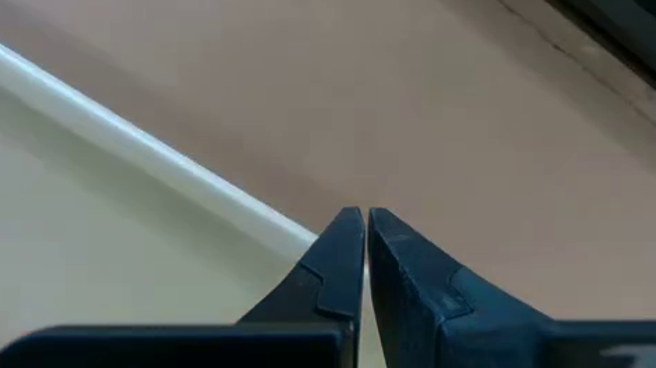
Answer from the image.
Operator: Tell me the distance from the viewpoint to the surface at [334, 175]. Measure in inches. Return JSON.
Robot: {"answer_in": 5.7}
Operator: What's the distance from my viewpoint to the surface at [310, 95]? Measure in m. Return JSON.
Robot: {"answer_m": 0.142}
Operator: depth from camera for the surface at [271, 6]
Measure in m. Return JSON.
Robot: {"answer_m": 0.137}
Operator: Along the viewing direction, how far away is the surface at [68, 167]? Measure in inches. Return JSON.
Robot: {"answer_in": 6.2}
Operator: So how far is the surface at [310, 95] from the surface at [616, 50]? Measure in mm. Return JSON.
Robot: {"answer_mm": 91}
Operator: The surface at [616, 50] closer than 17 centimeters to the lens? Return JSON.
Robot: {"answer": true}
